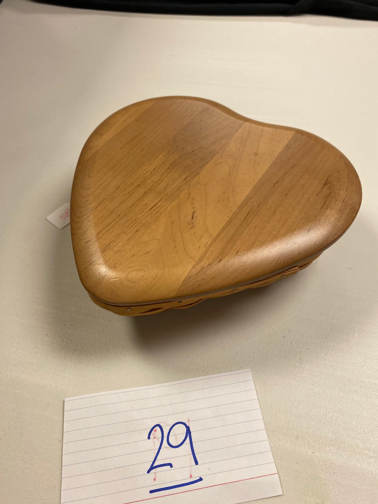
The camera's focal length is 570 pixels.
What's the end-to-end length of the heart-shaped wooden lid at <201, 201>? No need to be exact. I make the heart-shaped wooden lid at <201, 201> about 8 in.
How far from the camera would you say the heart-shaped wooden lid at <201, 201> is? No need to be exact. 17 in from the camera.
